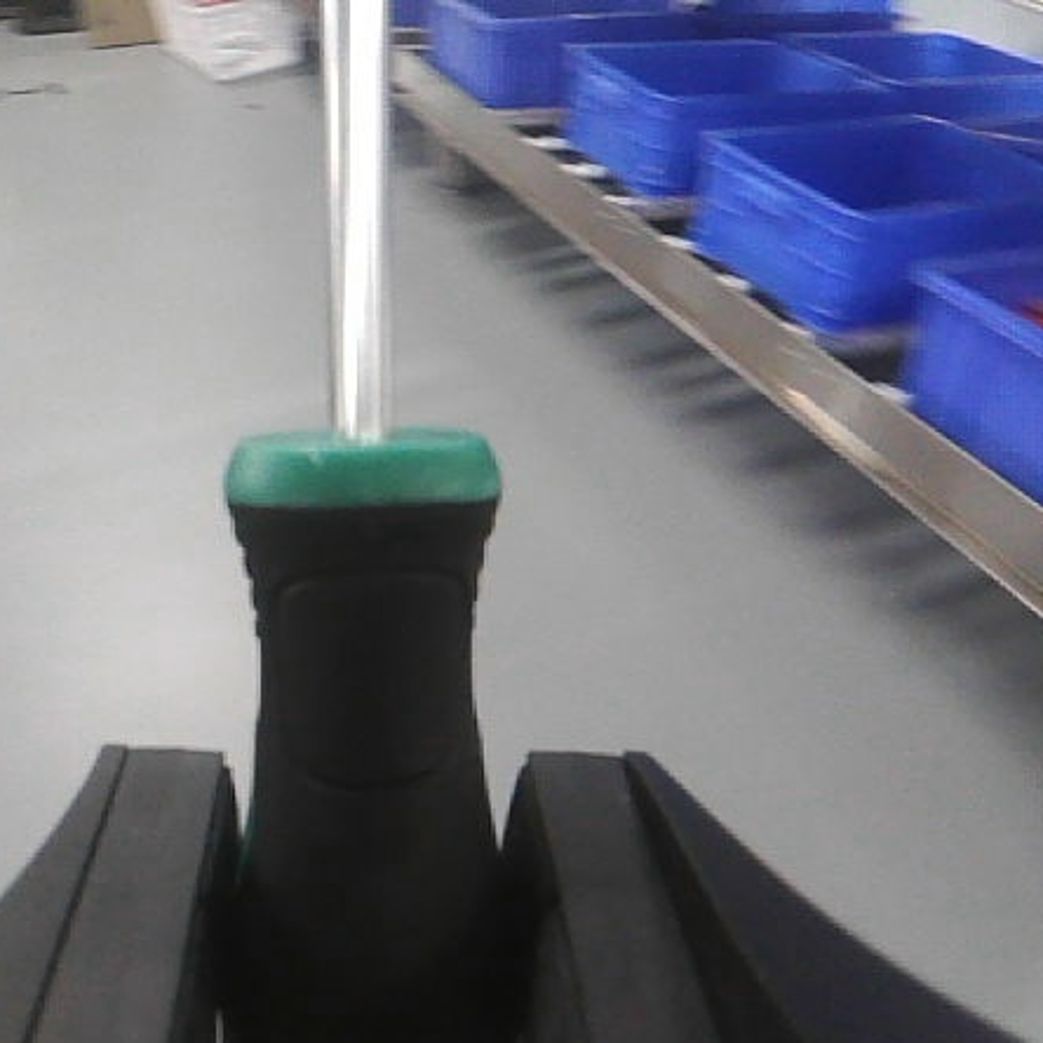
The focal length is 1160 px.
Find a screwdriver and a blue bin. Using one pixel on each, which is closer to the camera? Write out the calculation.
Screwdriver: at (369, 999), depth ≈ 10.8 cm
Blue bin: at (823, 212), depth ≈ 146.2 cm
Compare the depths: 10.8 < 146.2
Closer to the camera: screwdriver
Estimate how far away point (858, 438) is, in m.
1.411
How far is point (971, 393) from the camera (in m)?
1.266
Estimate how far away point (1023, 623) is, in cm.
156.3
